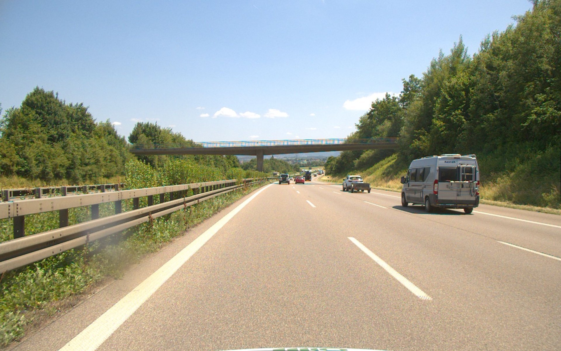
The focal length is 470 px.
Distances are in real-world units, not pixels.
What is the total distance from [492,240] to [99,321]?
973 cm

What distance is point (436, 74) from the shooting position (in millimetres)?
74683

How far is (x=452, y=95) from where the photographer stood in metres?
59.7

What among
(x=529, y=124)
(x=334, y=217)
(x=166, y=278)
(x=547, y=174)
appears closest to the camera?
(x=166, y=278)

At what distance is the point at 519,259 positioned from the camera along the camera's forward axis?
350 inches

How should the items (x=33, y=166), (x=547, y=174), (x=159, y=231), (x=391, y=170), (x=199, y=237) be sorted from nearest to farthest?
(x=159, y=231) → (x=199, y=237) → (x=547, y=174) → (x=33, y=166) → (x=391, y=170)

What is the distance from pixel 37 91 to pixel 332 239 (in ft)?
184

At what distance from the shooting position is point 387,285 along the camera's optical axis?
6520mm

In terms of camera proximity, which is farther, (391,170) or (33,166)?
(391,170)

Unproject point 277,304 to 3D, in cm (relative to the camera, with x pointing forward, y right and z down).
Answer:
(563, -9, 149)

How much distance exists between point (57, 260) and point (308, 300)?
3777mm

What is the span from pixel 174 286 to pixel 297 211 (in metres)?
13.0

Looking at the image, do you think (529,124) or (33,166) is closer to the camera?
(529,124)

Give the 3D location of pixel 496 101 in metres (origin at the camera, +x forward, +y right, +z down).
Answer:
(49.75, 22.28, -7.20)

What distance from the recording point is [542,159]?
3245 centimetres

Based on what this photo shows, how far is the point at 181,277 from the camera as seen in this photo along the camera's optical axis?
6902 millimetres

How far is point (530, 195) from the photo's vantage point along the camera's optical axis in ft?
94.6

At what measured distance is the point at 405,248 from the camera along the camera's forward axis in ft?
32.6

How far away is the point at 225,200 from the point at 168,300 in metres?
16.9

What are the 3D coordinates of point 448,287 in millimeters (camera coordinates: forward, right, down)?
(6436, 2228, 1498)

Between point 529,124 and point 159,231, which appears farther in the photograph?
point 529,124

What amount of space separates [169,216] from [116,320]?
9054mm

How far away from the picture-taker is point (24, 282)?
545 centimetres
